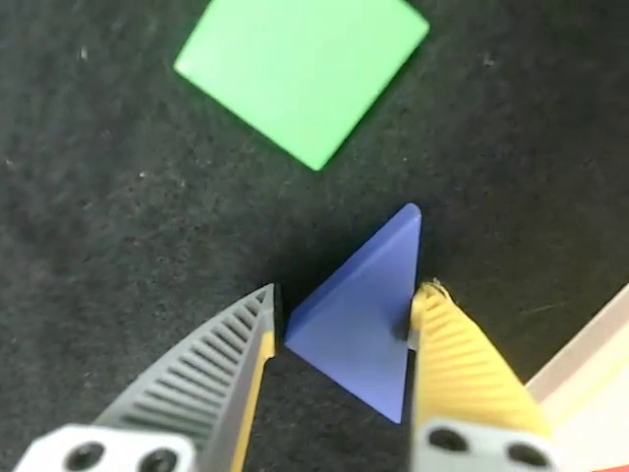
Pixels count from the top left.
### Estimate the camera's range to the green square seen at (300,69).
around 3.3 inches

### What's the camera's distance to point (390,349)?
around 4.4 inches

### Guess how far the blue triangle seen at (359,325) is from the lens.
around 4.3 inches

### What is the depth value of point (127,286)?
around 4.4 inches

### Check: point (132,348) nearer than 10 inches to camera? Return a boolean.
true

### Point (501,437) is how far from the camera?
around 2.9 inches

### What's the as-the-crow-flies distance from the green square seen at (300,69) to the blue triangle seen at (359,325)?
around 2.4 inches

